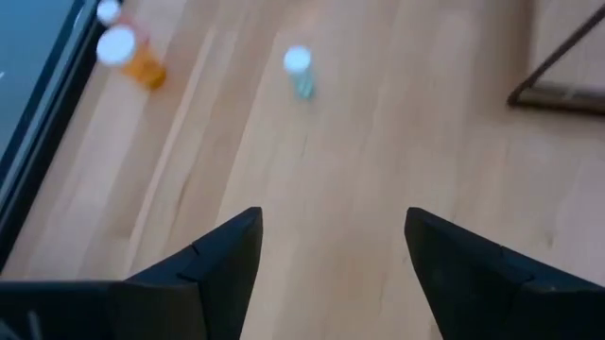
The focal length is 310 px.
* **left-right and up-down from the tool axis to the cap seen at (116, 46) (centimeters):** left by 21.9, up by 7.2
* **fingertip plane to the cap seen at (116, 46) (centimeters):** 26.4
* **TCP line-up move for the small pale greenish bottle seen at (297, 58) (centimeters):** left by 1.9, up by 5.9
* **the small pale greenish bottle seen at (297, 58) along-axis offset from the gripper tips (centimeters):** 22.4
